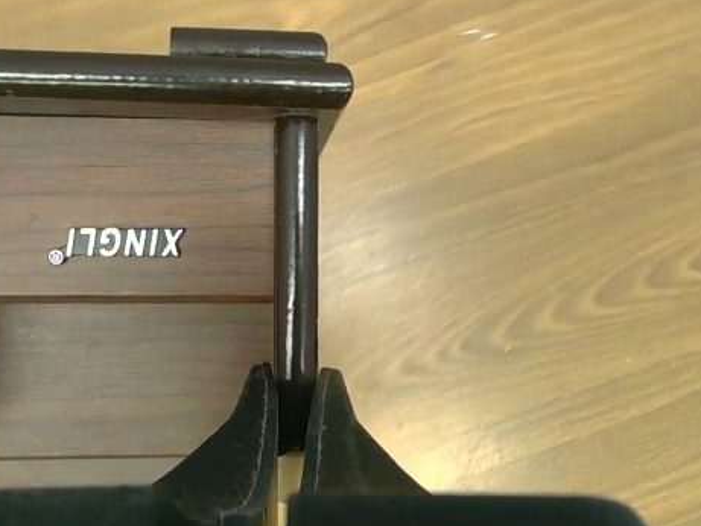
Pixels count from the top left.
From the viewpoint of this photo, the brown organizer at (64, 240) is 12.8 cm away.
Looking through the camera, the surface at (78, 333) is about 16.8 cm away.
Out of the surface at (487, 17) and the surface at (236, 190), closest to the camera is the surface at (236, 190).
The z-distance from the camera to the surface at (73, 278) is 12.8 cm.
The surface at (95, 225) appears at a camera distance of 12.9 cm.
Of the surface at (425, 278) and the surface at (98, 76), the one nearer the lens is the surface at (98, 76).
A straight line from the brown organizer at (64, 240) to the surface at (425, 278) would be 17.0 cm long.
